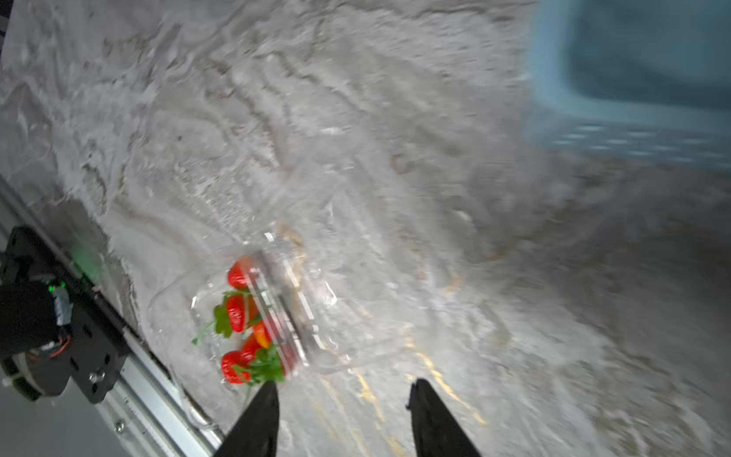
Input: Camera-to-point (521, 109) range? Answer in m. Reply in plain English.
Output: Roughly 0.173 metres from the viewpoint.
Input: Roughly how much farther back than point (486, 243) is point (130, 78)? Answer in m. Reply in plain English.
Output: Point (130, 78) is farther by 0.082 metres.
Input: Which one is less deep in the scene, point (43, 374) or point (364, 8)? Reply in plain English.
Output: Point (364, 8), I think.
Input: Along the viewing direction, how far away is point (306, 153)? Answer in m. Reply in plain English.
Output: Around 0.211 metres.
